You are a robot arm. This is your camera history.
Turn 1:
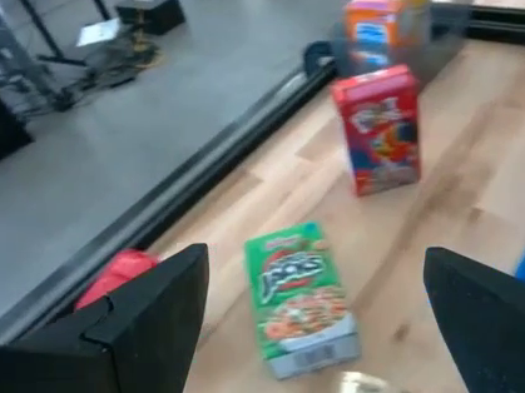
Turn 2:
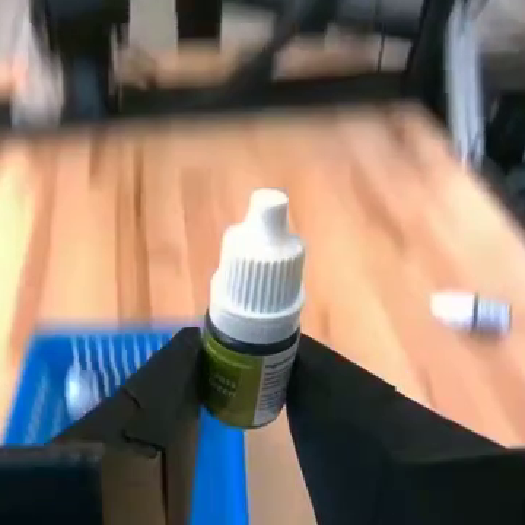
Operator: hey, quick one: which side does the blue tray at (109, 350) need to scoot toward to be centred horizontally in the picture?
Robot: right
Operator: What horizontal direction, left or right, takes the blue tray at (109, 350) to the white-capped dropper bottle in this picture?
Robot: right
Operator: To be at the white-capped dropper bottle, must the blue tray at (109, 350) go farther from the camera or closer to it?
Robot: closer
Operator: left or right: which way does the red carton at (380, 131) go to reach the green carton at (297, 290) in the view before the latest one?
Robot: left
